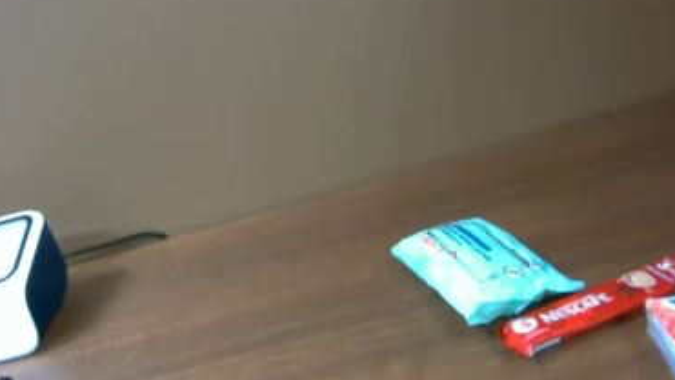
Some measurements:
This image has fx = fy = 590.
Measured from the camera, the farther of the surface at (299, 291) and the surface at (290, 4) is the surface at (290, 4).
Measured point to point, the surface at (608, 71) and the surface at (412, 317) are 38.8cm apart.
Depth comparison of the surface at (233, 270) and the surface at (608, 71): the farther is the surface at (608, 71).
